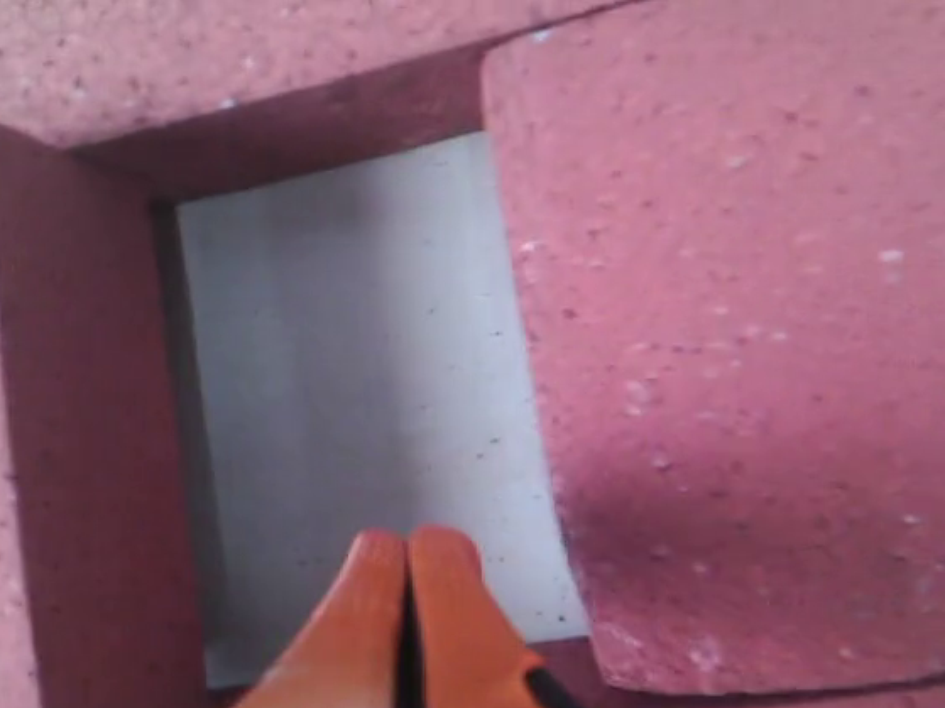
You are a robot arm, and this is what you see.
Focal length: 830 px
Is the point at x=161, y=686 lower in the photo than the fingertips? Yes
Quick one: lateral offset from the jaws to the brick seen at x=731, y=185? Right 2.1 inches
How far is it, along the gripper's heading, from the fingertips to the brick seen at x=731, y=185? Roughly 1.4 inches
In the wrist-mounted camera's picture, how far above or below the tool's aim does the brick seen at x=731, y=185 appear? Up 2.1 inches
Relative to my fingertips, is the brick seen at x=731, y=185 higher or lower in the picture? Higher
